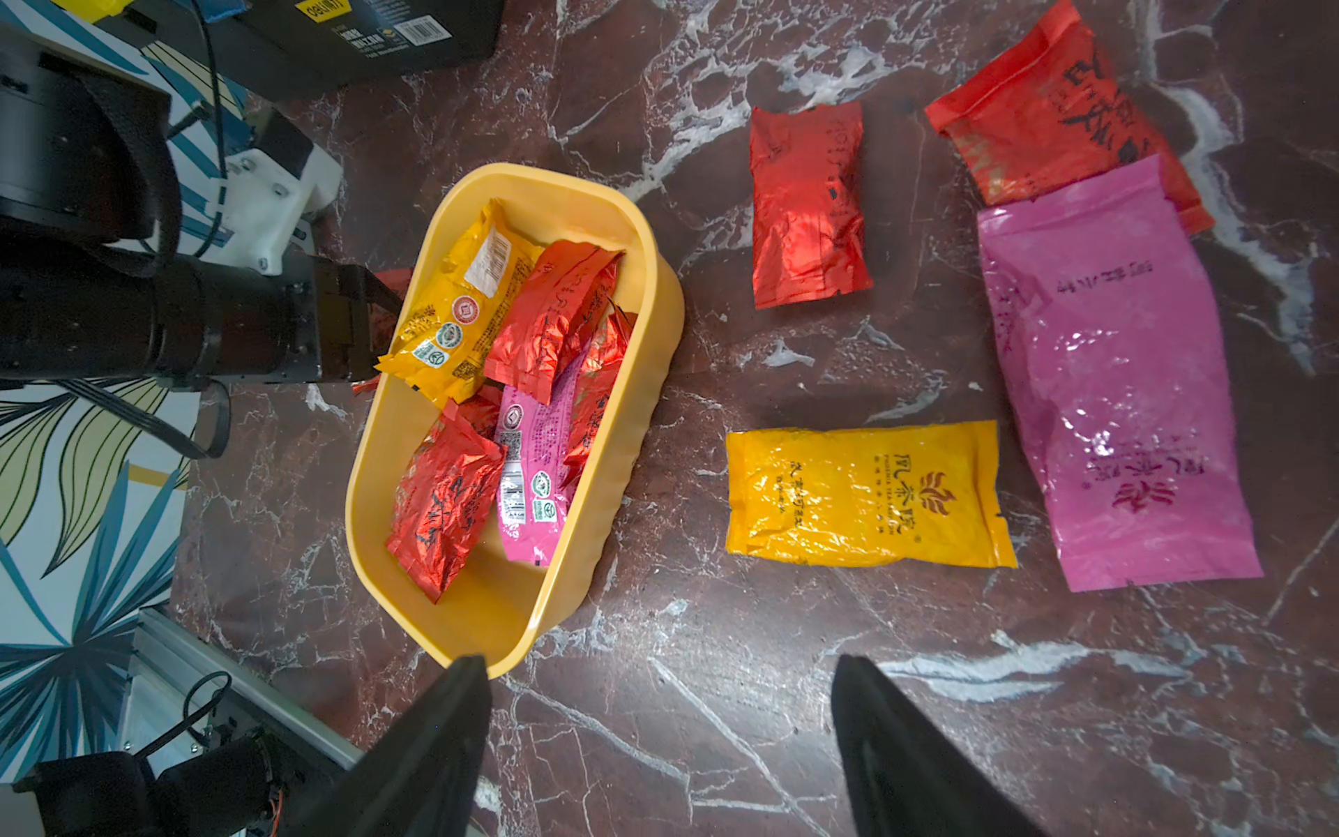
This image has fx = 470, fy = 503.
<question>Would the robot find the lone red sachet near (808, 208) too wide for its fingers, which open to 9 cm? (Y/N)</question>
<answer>N.</answer>
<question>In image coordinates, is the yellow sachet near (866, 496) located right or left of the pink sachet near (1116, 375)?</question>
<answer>Left.</answer>
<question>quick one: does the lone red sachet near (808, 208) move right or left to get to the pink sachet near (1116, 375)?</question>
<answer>Right.</answer>
